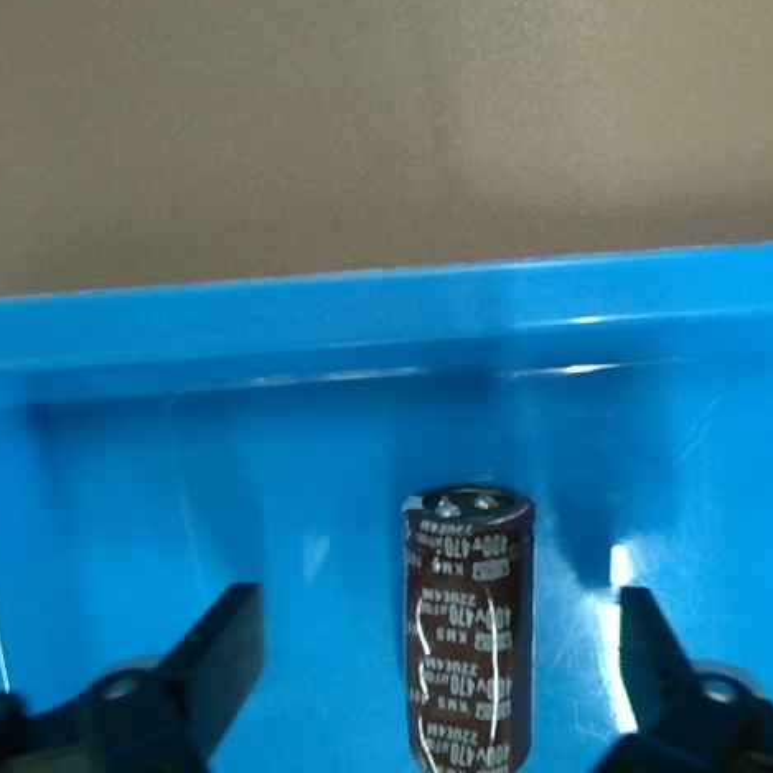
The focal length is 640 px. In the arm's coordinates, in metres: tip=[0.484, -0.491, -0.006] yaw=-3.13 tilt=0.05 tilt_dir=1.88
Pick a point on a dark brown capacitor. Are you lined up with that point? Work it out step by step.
Dark brown capacitor: at (467, 625)
Spot straight below the gripper: (439, 625)
Error right in the picture ~ 0.007 m
Error up in the picture ~ 0.015 m
Picture right, in the arm's axes = (cos(yaw), sin(yaw)) = (cos(-3.13), sin(-3.13)) = (-1.000, -0.012)
Picture up, in the arm's axes = (-sin(yaw), cos(yaw)) = (0.012, -1.000)
Move = error right * picture right + error up * picture up = 0.007 * (-1.000, -0.012) + 0.015 * (0.012, -1.000) = (-0.007, -0.015) m
Target = tip + move = (0.484, -0.491) + (-0.007, -0.015) = (0.477, -0.506) m
Distance to move = sqrt((-0.007)**2 + (-0.015)**2) = 0.017 m
Lined up (within 0.02 m)? 0.017 < 0.02, so yes
